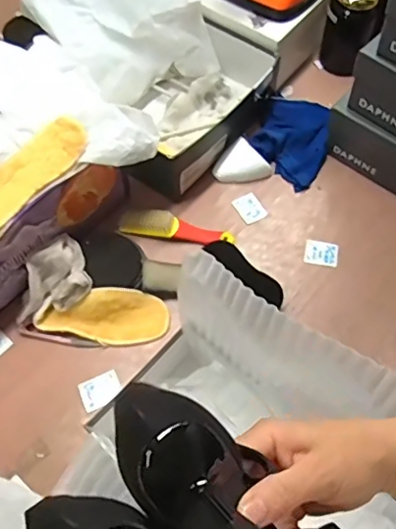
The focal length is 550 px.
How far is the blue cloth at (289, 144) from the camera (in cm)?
83.2
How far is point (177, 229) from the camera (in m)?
0.74
